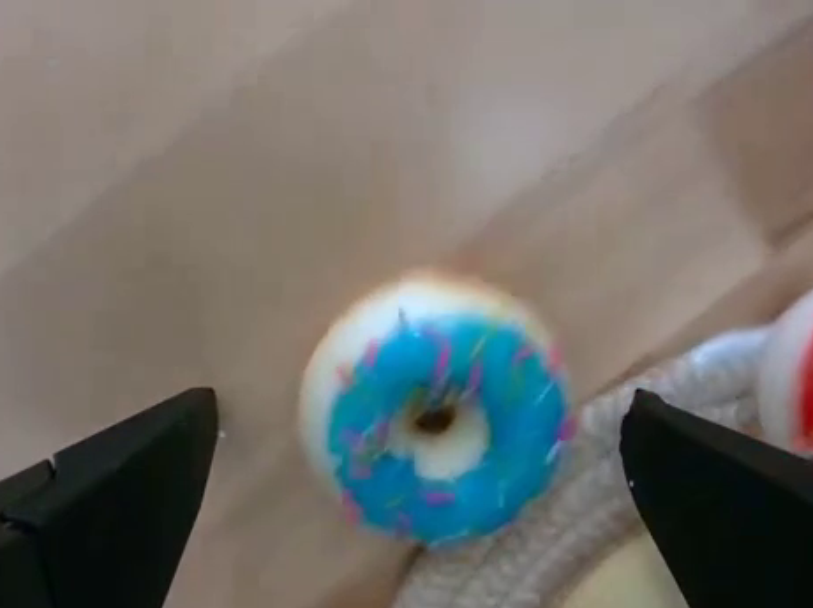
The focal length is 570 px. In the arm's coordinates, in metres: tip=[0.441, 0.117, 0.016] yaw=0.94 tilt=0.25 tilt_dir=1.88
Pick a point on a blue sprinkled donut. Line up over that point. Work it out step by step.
Blue sprinkled donut: pixel (438, 423)
Going straight down, the gripper lands at: (427, 422)
Error right in the image ≈ 0.001 m
Error up in the image ≈ 0.001 m
Image right, in the arm's axes = (cos(yaw), sin(yaw)) = (cos(0.94), sin(0.94)) = (0.590, 0.808)
Image up, in the arm's axes = (-sin(yaw), cos(yaw)) = (-0.808, 0.590)
Move = error right · image right + error up · image up = 0.001 · (0.590, 0.808) + 0.001 · (-0.808, 0.590) = (0.000, 0.001) m
Goal = tip + move = (0.441, 0.117) + (0.000, 0.001) = (0.441, 0.118) m
Distance to move = √(0.000² + 0.001²) = 0.001 m
Lined up to begin with (within 0.02 m)? 0.001 < 0.02, so yes
